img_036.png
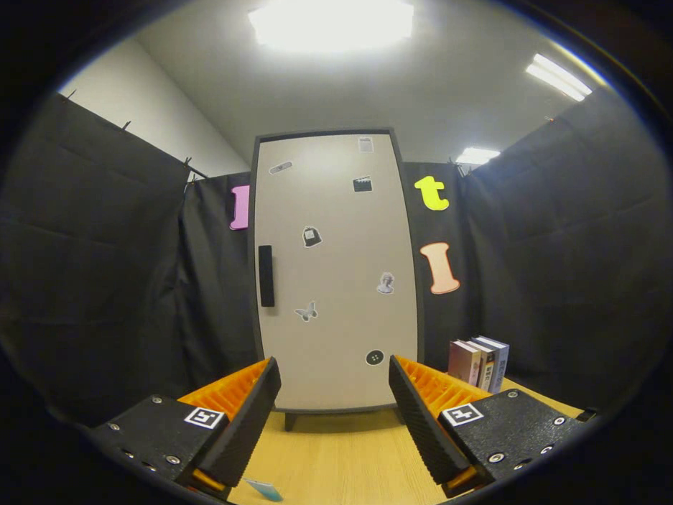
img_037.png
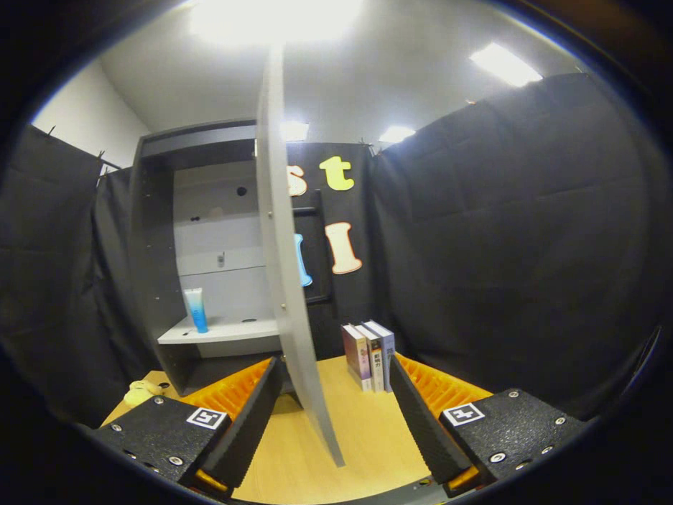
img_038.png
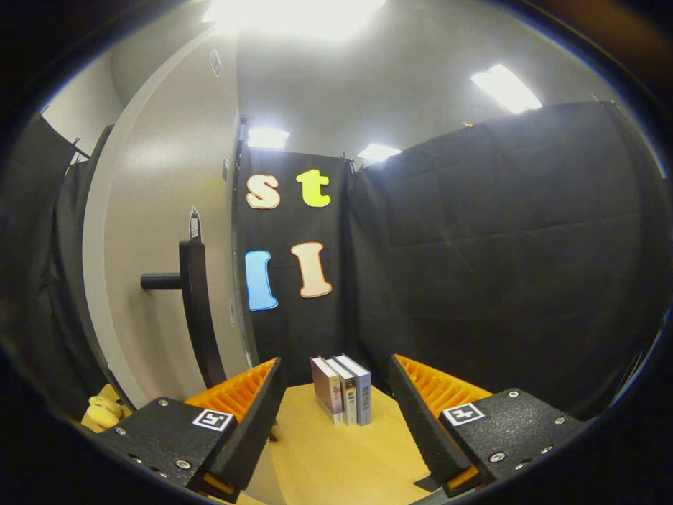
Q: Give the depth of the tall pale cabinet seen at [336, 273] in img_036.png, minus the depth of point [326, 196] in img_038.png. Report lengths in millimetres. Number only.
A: -906
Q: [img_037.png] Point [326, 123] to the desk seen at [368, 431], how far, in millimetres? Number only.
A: 3022
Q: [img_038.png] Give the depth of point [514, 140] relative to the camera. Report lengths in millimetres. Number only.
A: 619
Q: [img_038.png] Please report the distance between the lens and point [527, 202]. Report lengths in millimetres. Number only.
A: 614
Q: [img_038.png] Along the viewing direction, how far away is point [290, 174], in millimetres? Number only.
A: 1308
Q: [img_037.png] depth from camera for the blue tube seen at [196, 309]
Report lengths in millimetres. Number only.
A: 497
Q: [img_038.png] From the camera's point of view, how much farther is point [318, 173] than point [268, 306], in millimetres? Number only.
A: 340
